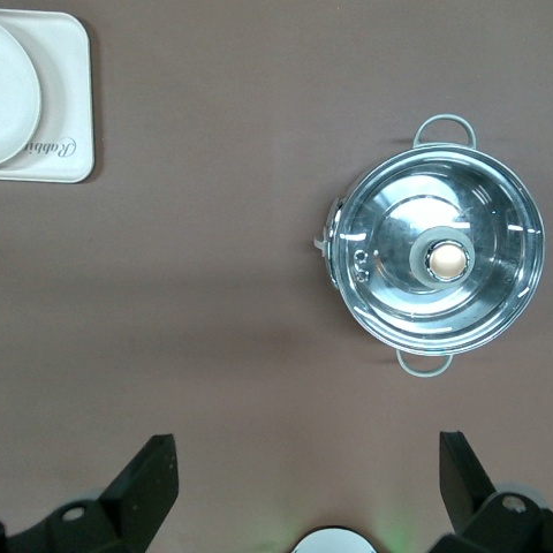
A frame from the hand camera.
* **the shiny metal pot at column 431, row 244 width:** 24 centimetres.
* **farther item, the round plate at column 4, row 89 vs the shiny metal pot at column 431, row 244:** The round plate.
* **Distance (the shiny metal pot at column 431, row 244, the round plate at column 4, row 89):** 62 centimetres.
